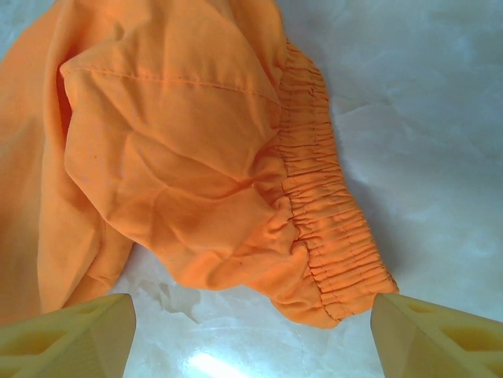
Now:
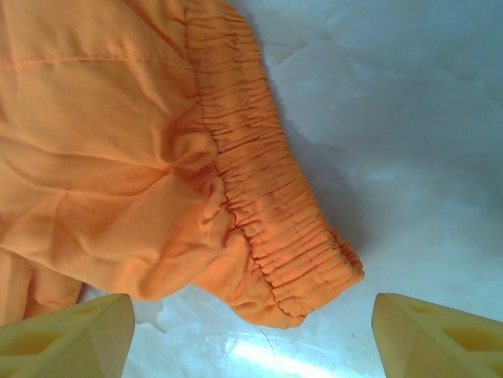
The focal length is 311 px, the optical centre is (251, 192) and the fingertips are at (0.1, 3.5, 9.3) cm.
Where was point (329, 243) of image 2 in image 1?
[379, 263]
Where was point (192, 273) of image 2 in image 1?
[255, 272]
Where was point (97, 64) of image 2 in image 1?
[225, 91]
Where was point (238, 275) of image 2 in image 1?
[295, 278]
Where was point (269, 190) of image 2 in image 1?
[331, 214]
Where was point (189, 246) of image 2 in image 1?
[254, 249]
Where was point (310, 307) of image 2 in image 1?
[351, 312]
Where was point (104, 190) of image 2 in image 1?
[194, 190]
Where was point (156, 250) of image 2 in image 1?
[231, 248]
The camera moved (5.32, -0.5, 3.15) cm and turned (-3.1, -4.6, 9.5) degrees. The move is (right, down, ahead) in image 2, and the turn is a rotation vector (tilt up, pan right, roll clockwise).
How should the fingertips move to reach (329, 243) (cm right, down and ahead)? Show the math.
Same point in image 1: (379, 263)
Lens distortion: small
Corrected for the turn = (379, 263) rotated by (3.1, 4.6, -9.5) degrees = (417, 223)
Parallax in x = 417 - 329 = 88 px
Pixels from centre = 417 - 251 = 166 px
Depth = (focal length * move right - pixels from centre * move ahead) / parallax = (311 * 5.32 - 166 * 3.15) / 88 = (1654.52 - 522.9) / 88 = 1131.62 / 88 = 12.9 cm
Right of the camera = (x - centre x) * depth / focal length = (329 - 251) * 12.9 / 311 = 3.2 cm
Down from the camera = (y - centre y) * depth / focal length = (243 - 192) * 12.9 / 311 = 2.1 cm
From the fingertips = (right, down, depth) - fingertips = (3.2, 2.1, 12.9) - (0.1, 3.5, 9.3) = (3.1, -1.4, 3.6) cm
Between the fingers? no
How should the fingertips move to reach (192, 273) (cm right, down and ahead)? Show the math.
Same point in image 1: (255, 272)
Lens distortion: small
Corrected for the turn = (255, 272) rotated by (3.1, 4.6, -9.5) degrees = (291, 251)
Parallax in x = 291 - 192 = 99 px
Pixels from centre = 291 - 251 = 40 px
Depth = (focal length * move right - pixels from centre * move ahead) / parallax = (311 * 5.32 - 40 * 3.15) / 99 = (1654.52 - 126) / 99 = 1528.52 / 99 = 15.4 cm
Right of the camera = (x - centre x) * depth / focal length = (192 - 251) * 15.4 / 311 = -2.9 cm
Down from the camera = (y - centre y) * depth / focal length = (273 - 192) * 15.4 / 311 = 4.0 cm
From the fingertips = (right, down, depth) - fingertips = (-2.9, 4.0, 15.4) - (0.1, 3.5, 9.3) = (-3.0, 0.5, 6.1) cm
Between the fingers? no
